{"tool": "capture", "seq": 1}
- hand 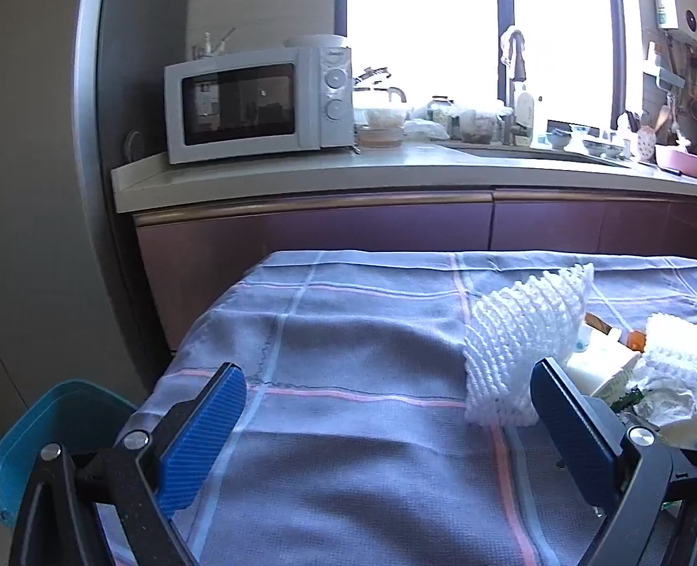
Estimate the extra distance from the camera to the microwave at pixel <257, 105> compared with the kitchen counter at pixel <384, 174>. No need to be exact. ~10 centimeters
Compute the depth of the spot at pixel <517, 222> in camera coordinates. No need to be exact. ~68 centimeters
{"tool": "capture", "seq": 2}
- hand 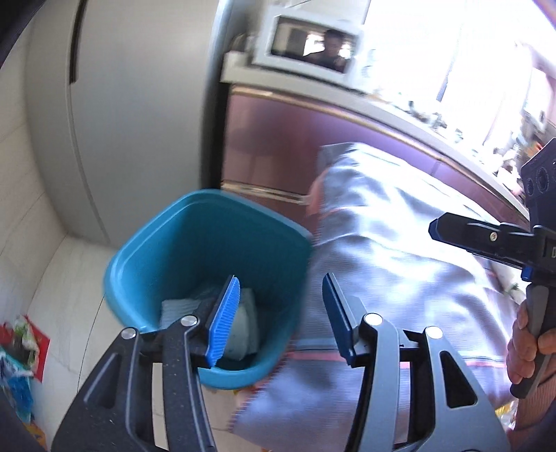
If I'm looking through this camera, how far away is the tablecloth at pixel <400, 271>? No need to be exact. ~16 centimeters
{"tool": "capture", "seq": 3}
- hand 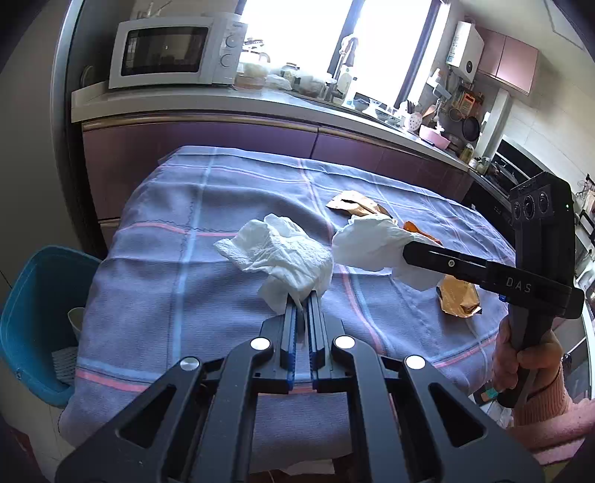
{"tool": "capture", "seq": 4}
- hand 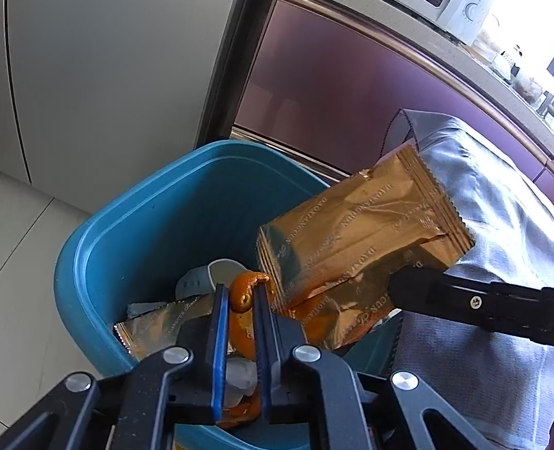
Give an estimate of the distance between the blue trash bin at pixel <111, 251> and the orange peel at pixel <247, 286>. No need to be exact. ~11 centimeters
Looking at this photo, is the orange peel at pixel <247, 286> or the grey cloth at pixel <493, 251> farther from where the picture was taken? the grey cloth
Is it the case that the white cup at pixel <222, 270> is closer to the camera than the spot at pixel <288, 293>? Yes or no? no
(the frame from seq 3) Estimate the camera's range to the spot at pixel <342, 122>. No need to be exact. ~69 centimeters
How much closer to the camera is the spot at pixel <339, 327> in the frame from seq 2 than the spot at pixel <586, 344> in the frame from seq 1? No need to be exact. 12 centimeters
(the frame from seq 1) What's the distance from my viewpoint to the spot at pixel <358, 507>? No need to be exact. ~16 centimeters
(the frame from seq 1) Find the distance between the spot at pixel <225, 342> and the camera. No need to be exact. ~28 centimeters
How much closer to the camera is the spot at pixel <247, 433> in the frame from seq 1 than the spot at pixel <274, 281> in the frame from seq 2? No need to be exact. 10 centimeters
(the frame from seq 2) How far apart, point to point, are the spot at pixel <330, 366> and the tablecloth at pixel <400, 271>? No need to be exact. ~10 centimeters
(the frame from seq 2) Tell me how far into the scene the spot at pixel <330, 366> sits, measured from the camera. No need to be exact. ~11 centimeters
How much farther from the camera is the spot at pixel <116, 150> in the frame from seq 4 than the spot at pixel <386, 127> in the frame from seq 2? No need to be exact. 10 centimeters
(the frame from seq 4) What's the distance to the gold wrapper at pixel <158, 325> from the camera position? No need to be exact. ~25 centimeters
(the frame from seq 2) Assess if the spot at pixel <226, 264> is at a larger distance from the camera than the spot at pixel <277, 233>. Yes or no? yes
